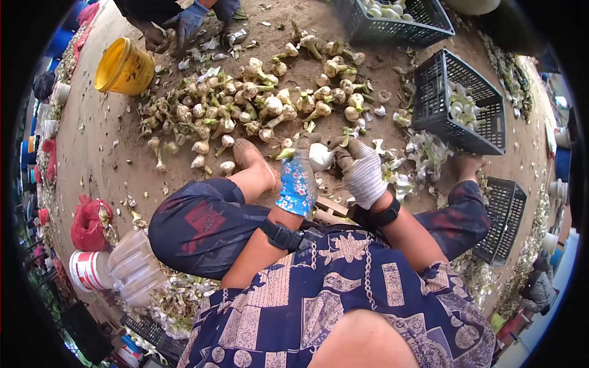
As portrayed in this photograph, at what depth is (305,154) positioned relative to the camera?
0.933 ft

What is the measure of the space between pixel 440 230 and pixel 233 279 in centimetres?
48.6

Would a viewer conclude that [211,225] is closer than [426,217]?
Yes

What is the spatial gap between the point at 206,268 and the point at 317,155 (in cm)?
27.0

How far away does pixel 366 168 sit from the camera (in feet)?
0.901

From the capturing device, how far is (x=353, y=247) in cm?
27.1

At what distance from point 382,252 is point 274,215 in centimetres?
18.9

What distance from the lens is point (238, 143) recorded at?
609 mm

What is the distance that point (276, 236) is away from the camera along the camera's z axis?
0.287 meters

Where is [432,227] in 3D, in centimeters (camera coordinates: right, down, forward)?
(34.8, 10.6, 38.7)

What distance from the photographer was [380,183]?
286 millimetres

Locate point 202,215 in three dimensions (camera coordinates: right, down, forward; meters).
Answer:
(-0.150, 0.047, 0.269)

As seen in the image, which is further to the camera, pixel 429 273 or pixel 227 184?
pixel 227 184

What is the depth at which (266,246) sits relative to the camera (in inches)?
11.28

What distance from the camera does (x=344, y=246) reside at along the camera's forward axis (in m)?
0.280

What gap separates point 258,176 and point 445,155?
0.669 m

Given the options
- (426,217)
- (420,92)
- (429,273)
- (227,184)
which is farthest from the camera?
(420,92)

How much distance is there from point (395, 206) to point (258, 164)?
393mm

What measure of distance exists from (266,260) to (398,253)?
0.211 m

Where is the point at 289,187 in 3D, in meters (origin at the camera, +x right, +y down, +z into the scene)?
(-0.013, 0.002, 0.293)

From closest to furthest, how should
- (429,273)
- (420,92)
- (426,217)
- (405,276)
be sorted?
(405,276)
(429,273)
(426,217)
(420,92)

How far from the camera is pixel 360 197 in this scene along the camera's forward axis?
0.953ft
